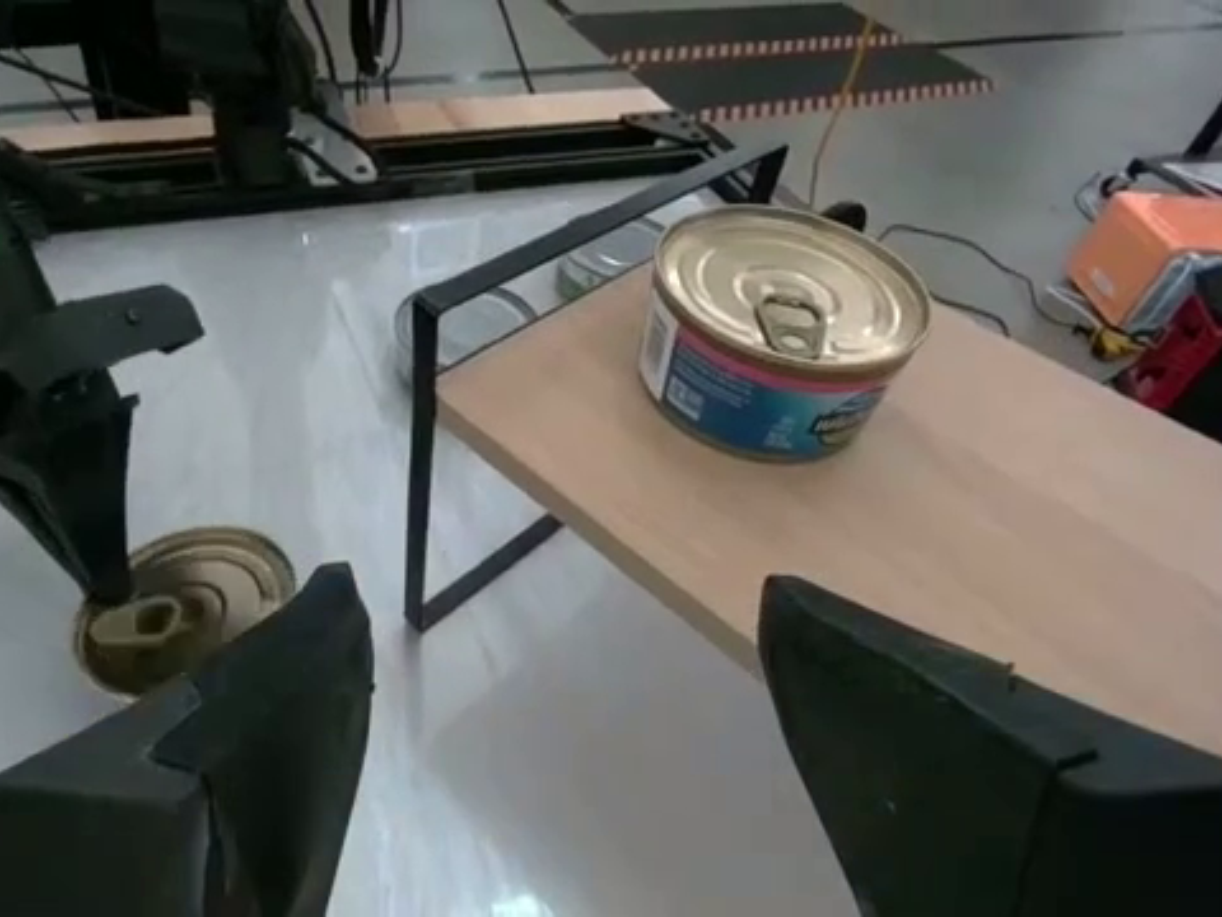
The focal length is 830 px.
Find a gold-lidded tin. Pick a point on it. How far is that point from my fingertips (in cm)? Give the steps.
Where the fingertips would meet: pixel (574, 603), depth ≈ 10.9 cm
Gold-lidded tin: pixel (787, 304), depth ≈ 25.5 cm
Forward = object depth - fingertip depth = 25.5 - 10.9 = 14.6 cm
Right of the fingertips ≈ 8.1 cm
Down from the fingertips ≈ -6.8 cm
Total distance = sqrt(forward^2 + right^2 + down^2) = sqrt(14.6^2 + 8.1^2 + (-6.8)^2) = 18.0 cm
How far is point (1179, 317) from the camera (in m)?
1.68
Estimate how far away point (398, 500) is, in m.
0.44
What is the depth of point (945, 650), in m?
0.08
